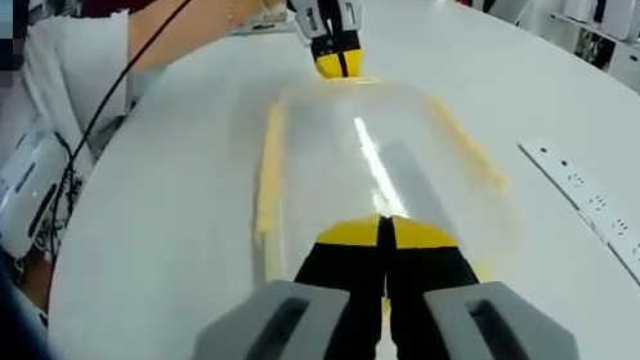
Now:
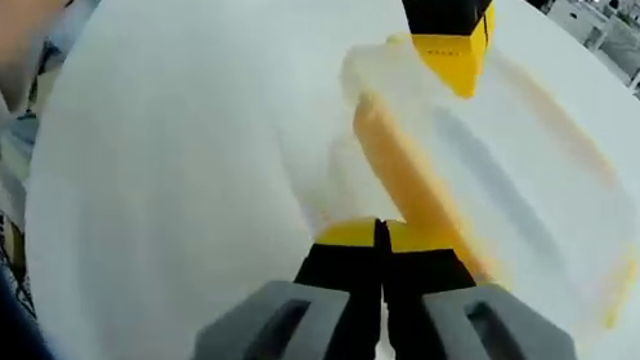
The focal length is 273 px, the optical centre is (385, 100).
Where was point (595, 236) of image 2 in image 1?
[540, 273]
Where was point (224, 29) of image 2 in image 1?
[257, 85]
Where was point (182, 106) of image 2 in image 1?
[215, 127]
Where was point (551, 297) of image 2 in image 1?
hidden
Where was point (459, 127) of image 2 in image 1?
[404, 156]
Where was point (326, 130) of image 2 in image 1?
[294, 148]
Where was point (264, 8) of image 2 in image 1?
[290, 72]
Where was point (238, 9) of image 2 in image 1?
[272, 73]
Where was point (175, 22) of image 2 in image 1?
[227, 79]
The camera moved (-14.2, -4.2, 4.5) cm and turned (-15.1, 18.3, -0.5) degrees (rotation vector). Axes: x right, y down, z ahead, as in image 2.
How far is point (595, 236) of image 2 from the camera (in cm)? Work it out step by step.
Match in image 1: (540, 273)
Lens distortion: too large to triangulate
Depth by eye ≈ 18.1 cm
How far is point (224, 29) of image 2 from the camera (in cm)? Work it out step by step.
Match in image 1: (257, 85)
Lens distortion: too large to triangulate
Depth by eye ≈ 25.6 cm
